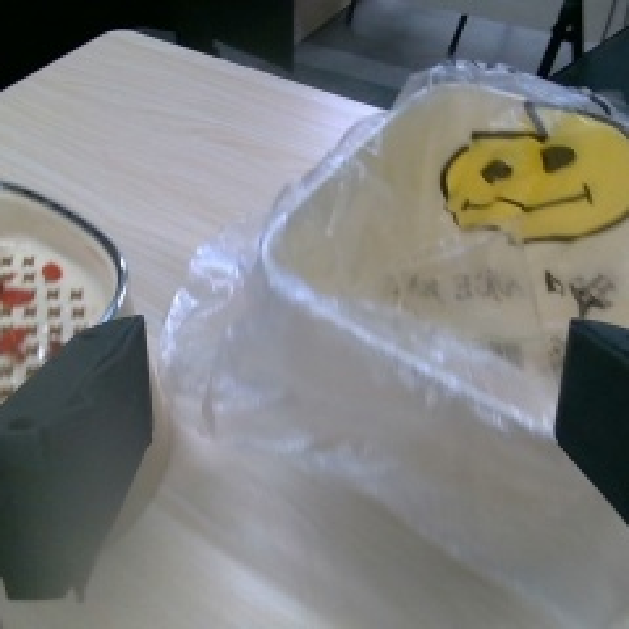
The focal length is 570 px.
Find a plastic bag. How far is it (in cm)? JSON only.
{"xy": [501, 213], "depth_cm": 30.6}
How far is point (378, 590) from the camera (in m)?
0.27
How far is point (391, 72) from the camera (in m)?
1.90
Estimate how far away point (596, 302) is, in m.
0.30
